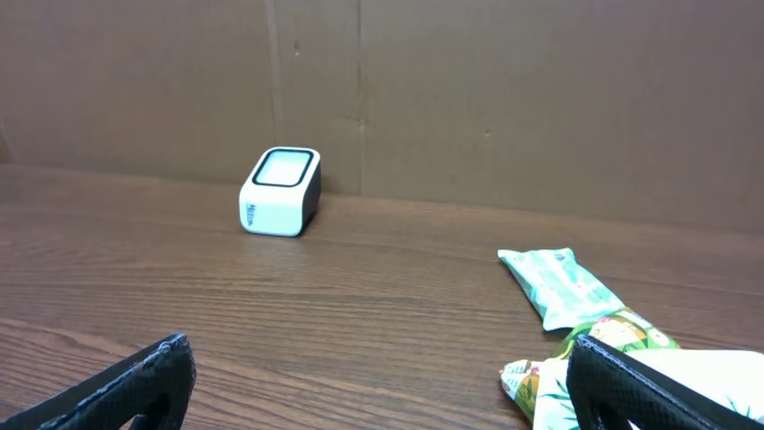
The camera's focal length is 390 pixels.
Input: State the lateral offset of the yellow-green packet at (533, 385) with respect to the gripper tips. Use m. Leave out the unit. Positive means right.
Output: 0.102
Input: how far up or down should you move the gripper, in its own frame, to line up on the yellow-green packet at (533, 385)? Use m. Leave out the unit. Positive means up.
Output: -0.140
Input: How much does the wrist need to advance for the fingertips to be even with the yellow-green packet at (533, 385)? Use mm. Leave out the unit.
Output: 115
